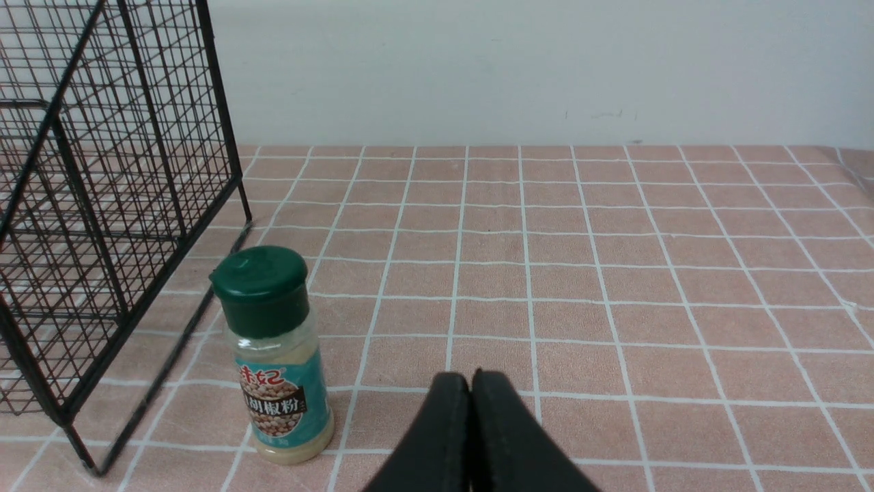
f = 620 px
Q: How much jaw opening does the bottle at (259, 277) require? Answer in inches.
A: 1.4 in
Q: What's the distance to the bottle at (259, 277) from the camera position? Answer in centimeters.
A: 25.1 cm
